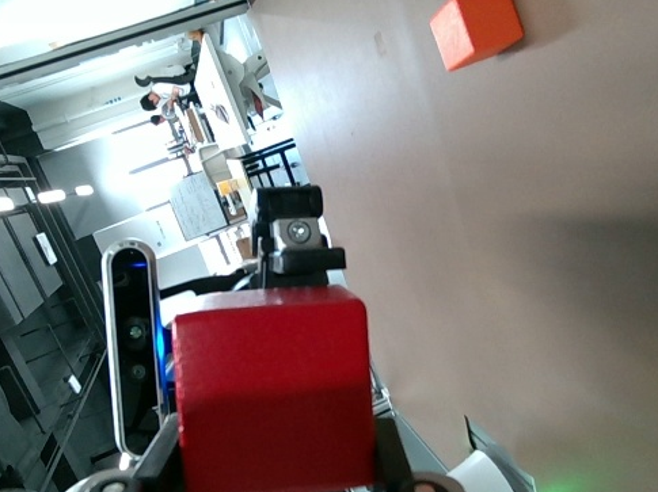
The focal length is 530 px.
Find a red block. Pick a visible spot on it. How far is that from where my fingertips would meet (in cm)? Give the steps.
Where the fingertips would meet: at (286, 445), depth ~ 16.4 cm
Red block: at (273, 384), depth ~ 12.9 cm
Ahead = object depth - fingertip depth = 12.9 - 16.4 = -3.5 cm
Right of the fingertips ~ -0.1 cm
Down from the fingertips ~ -2.8 cm
Straight-line distance = sqrt(ahead**2 + right**2 + down**2) = sqrt((-3.5)**2 + (-0.1)**2 + (-2.8)**2) = 4.5 cm
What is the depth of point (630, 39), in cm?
33.6
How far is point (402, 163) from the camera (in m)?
0.77
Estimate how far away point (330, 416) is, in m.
0.13
